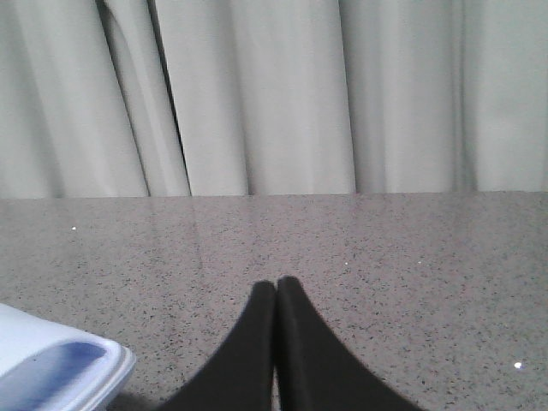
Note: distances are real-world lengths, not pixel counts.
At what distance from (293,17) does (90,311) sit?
0.43m

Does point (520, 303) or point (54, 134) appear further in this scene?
point (54, 134)

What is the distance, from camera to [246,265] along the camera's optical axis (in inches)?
18.13

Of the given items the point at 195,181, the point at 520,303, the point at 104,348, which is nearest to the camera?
the point at 104,348

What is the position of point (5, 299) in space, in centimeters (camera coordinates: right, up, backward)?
(-28.4, -10.7, -44.2)

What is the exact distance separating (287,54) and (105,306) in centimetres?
40.0

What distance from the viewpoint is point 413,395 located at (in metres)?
0.28

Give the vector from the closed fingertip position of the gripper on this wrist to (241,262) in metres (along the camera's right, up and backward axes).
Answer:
(-0.040, -0.041, -0.348)

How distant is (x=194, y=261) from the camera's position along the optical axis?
478 mm

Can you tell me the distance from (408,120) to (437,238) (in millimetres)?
185

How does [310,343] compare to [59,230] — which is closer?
[310,343]

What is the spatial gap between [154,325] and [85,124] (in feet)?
1.46

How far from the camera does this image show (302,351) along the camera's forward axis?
0.254 feet

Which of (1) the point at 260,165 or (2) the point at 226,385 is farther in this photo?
(1) the point at 260,165

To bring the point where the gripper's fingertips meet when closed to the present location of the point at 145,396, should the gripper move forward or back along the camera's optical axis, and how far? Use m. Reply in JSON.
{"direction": "forward", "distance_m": 0.182}

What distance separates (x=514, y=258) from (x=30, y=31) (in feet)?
2.46

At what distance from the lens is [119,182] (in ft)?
2.34

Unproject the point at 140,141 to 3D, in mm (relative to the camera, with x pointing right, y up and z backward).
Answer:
(-224, 91, -691)

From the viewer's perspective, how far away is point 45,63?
2.256 feet

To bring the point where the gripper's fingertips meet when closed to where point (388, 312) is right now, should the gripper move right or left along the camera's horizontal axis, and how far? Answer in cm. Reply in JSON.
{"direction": "right", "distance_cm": 9.4}

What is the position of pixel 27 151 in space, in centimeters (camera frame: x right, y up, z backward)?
(-43.9, 8.0, -74.4)

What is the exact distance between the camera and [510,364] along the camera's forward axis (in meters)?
0.29

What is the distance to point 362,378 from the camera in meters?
0.07

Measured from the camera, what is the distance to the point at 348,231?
1.683 ft

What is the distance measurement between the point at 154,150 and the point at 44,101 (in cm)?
21.2

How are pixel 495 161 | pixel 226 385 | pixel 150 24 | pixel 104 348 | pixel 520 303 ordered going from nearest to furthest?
1. pixel 226 385
2. pixel 104 348
3. pixel 520 303
4. pixel 495 161
5. pixel 150 24

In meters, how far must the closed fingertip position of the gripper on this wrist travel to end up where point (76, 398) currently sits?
0.15
